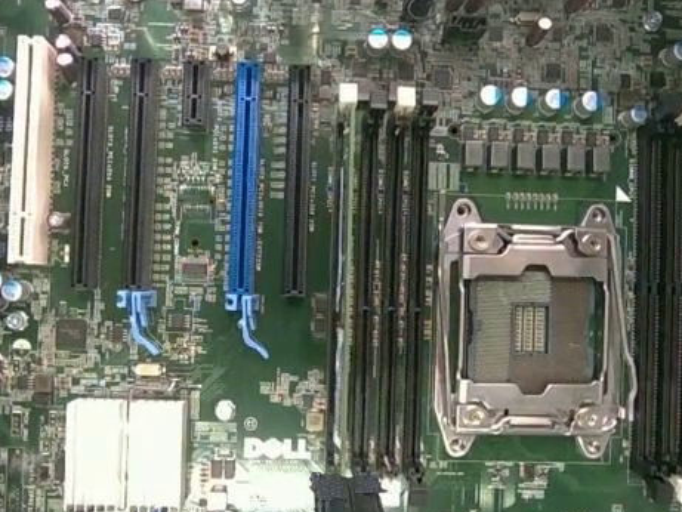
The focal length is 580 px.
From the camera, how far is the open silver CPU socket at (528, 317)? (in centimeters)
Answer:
23.6
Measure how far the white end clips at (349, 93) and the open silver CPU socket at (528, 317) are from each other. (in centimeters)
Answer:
11.3
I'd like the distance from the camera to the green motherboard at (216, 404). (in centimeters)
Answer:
22.7
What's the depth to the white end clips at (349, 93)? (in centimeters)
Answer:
22.0
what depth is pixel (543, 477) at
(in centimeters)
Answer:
23.5
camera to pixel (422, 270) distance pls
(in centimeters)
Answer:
23.5
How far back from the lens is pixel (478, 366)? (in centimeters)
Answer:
23.3
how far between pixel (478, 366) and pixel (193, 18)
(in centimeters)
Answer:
18.1
